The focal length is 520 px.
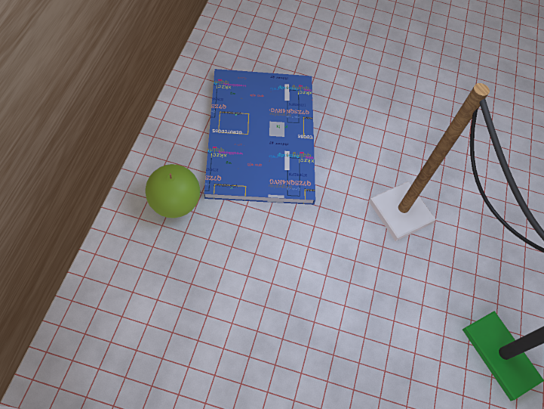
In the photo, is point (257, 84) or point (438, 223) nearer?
point (438, 223)

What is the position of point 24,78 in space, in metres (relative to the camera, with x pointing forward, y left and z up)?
(0.916, 0.430, 0.219)

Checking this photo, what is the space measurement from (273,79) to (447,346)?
0.501 meters

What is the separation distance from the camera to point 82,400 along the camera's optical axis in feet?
2.089

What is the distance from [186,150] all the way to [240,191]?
118 mm

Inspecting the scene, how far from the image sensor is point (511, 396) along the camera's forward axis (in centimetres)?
67.3

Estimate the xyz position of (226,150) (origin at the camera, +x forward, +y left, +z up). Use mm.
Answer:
(812, 70, 84)

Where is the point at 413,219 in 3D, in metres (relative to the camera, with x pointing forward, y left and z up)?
(0.783, -0.212, -0.023)

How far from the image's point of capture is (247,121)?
841mm

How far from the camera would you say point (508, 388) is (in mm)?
676

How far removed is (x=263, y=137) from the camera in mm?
830

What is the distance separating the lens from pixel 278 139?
0.830m

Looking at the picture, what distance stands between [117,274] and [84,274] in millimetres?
44

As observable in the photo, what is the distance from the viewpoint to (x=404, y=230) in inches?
30.41

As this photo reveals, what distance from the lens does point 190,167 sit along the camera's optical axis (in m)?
0.809

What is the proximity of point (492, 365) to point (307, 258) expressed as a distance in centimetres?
28.3

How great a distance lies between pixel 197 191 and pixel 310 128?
22.7cm

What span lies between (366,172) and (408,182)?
2.65 inches

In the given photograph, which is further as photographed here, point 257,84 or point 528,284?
point 257,84

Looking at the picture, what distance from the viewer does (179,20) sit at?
1622 mm
